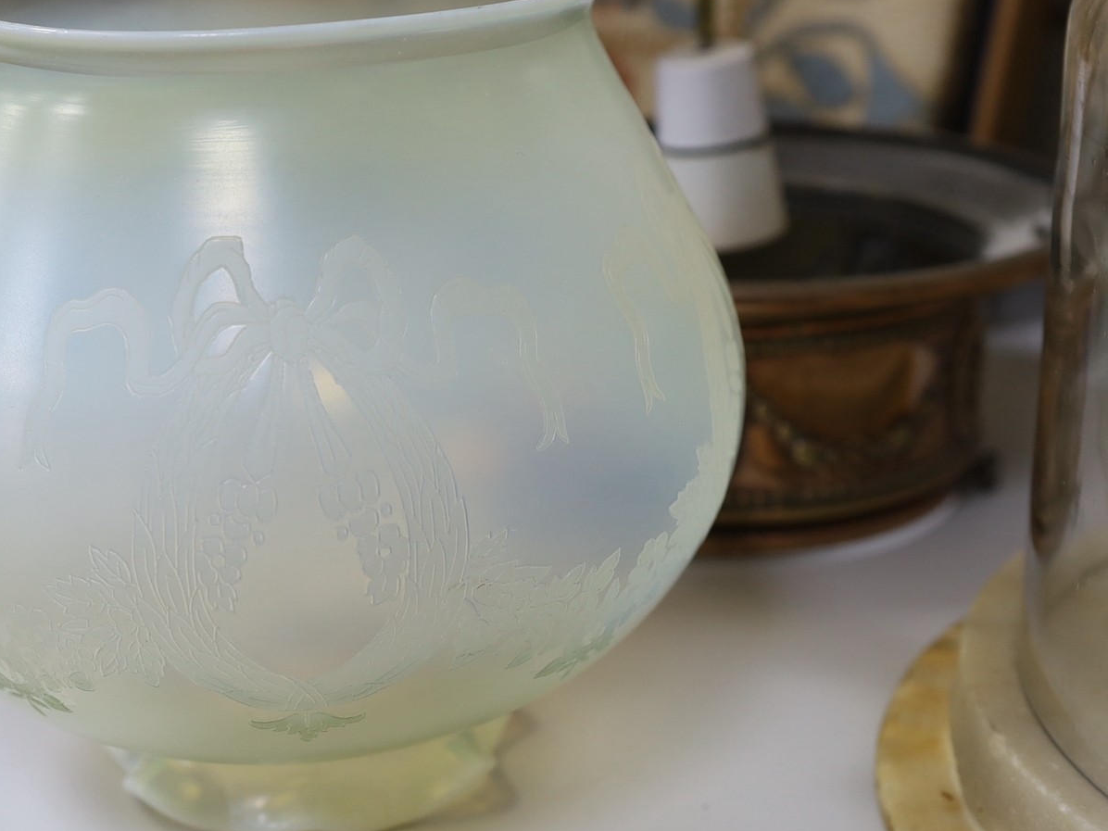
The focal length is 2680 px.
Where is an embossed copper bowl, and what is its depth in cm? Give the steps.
Pixel: (873, 333)
Endpoints: (792, 546), (944, 141)
Size in pixels = sqrt((944 - 792)^2 + (546 - 141)^2) = 433 px
Physical size ≈ 10.3 cm
Distance from the camera = focal length * physical size / size in pixels = 2680 * 10.3 / 433 = 63.8 cm
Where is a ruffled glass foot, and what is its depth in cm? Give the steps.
Pixel: (316, 787)
Endpoints: (124, 787), (496, 767)
Size in pixels = sqrt((496 - 124)^2 + (787 - 767)^2) = 373 px
Physical size ≈ 7.4 cm
Distance from the camera = focal length * physical size / size in pixels = 2680 * 7.4 / 373 = 53.2 cm
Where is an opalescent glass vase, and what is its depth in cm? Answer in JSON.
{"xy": [282, 355], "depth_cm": 45.1}
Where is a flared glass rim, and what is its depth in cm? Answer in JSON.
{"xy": [256, 39], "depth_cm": 44.4}
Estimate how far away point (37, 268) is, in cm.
46.0
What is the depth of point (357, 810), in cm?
52.7
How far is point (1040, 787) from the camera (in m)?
0.499
